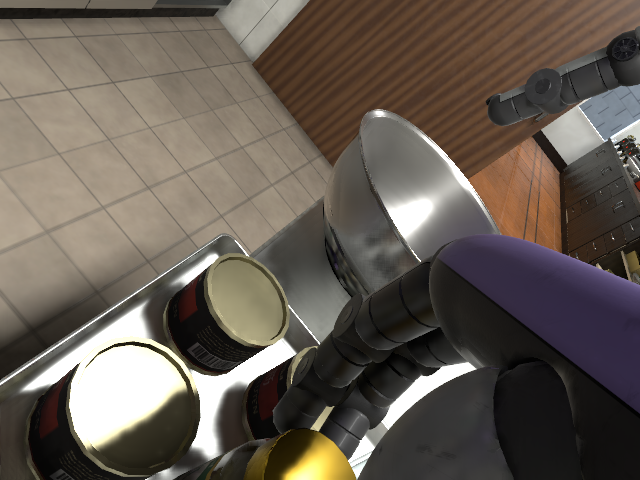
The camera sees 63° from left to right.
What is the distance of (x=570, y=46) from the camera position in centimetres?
209.1

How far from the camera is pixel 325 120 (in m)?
2.601

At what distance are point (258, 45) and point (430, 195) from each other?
2.223 metres

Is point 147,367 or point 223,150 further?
point 223,150

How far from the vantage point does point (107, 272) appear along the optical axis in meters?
1.421

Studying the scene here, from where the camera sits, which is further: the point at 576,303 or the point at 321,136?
the point at 321,136

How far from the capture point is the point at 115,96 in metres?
1.814

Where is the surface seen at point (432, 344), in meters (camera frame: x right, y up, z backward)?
(0.058, -0.054, -0.269)

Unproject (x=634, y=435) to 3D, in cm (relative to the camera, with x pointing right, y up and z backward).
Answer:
(5.6, -3.5, -9.3)

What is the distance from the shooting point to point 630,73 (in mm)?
379

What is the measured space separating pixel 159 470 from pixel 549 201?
6.689 metres

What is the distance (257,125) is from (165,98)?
48.9 cm

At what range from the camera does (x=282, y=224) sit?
212.0cm

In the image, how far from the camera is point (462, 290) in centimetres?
17.3

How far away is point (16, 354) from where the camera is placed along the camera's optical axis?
114.9 centimetres

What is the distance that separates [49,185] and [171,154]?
50.1cm

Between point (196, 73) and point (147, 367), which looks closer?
point (147, 367)

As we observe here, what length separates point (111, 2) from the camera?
1857 millimetres

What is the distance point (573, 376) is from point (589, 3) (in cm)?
233.6

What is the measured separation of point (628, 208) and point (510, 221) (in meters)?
1.369

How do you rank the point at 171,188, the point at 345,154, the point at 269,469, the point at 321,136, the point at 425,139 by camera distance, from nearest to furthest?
the point at 269,469 → the point at 345,154 → the point at 425,139 → the point at 171,188 → the point at 321,136

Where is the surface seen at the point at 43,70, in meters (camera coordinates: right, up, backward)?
(-0.864, 0.530, -1.641)

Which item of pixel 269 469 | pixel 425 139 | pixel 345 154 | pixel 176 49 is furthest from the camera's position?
pixel 176 49
